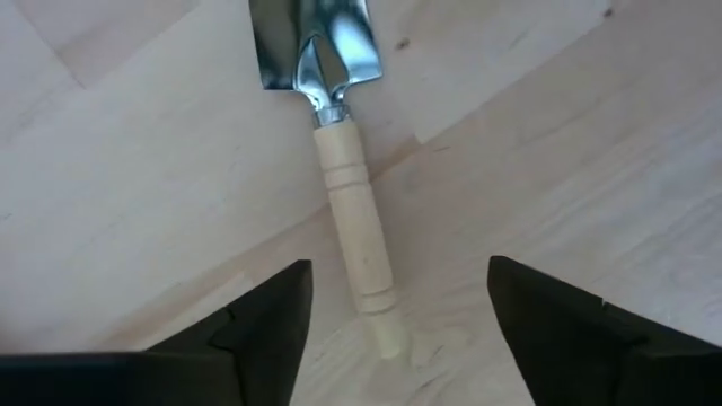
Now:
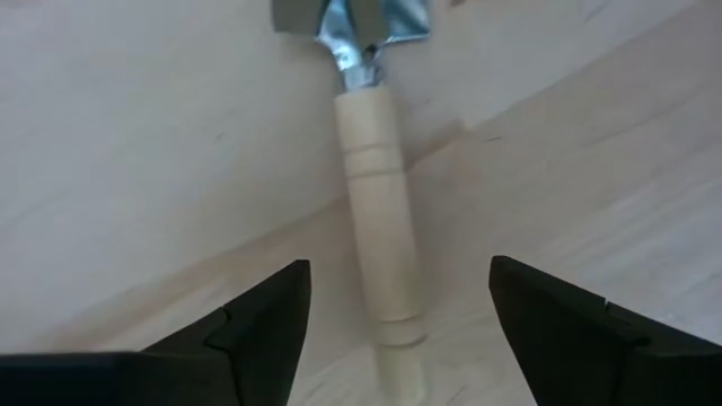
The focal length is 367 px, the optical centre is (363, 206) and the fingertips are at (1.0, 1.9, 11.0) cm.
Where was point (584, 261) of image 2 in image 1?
[532, 239]
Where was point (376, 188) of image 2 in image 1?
[349, 197]
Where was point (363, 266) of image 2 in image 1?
[349, 255]
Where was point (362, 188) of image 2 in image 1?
[339, 197]
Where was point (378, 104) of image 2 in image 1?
[344, 134]
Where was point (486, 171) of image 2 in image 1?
[442, 174]
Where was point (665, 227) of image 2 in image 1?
[597, 205]
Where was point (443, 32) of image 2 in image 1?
[394, 69]
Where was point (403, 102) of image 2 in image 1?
[367, 126]
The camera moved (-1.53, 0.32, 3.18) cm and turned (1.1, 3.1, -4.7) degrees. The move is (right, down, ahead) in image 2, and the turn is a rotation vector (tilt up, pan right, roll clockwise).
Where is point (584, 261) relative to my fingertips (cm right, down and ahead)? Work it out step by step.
In image 1: (532, 239)
Lens distortion: small
Without the rotation = (532, 239) rotated by (-1.1, -3.1, 4.7) degrees = (505, 258)
Disparity in x = 505 - 584 = -79 px
Pixels from centre = 505 - 363 = 142 px
Depth = (focal length * move right - pixels from centre * move ahead) / disparity = (367 * (-1.53) - 142 * 3.18) / (-79) = (-561.51 - 451.56) / (-79) = -1013.07 / (-79) = 12.8 cm
Right of the camera = (x - centre x) * depth / focal length = (584 - 363) * 12.8 / 367 = 7.7 cm
Down from the camera = (y - centre y) * depth / focal length = (261 - 206) * 12.8 / 367 = 1.9 cm
Offset = (right, down, depth) - fingertips = (7.7, 1.9, 12.8) - (1.0, 1.9, 11.0) = (6.7, 0.0, 1.8) cm
If I closed now, would that point be between the fingertips? no
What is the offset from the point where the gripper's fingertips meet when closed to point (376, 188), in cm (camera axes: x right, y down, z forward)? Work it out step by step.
In image 1: (349, 197)
Lens distortion: small
Without the rotation = (349, 197) rotated by (-1.1, -3.1, 4.7) degrees = (330, 202)
Disparity in x = 330 - 376 = -46 px
Pixels from centre = 330 - 363 = -33 px
Depth = (focal length * move right - pixels from centre * move ahead) / disparity = (367 * (-1.53) - (-33) * 3.18) / (-46) = (-561.51 - (-104.94)) / (-46) = -456.57 / (-46) = 9.9 cm
Right of the camera = (x - centre x) * depth / focal length = (376 - 363) * 9.9 / 367 = 0.4 cm
Down from the camera = (y - centre y) * depth / focal length = (188 - 206) * 9.9 / 367 = -0.5 cm
Offset = (right, down, depth) - fingertips = (0.4, -0.5, 9.9) - (1.0, 1.9, 11.0) = (-0.6, -2.4, -1.1) cm
If I closed now, would that point be between the fingertips? no
